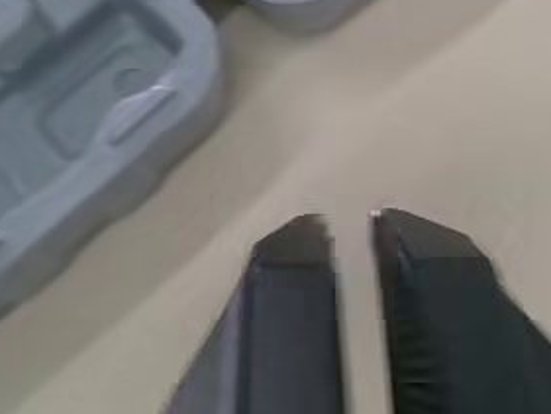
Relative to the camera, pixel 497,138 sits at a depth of 158 millimeters.
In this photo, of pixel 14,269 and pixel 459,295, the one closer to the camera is pixel 459,295.
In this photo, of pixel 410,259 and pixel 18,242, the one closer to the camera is pixel 410,259.
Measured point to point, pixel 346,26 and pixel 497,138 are 40 millimeters apart.
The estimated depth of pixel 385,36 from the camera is 166 millimeters.
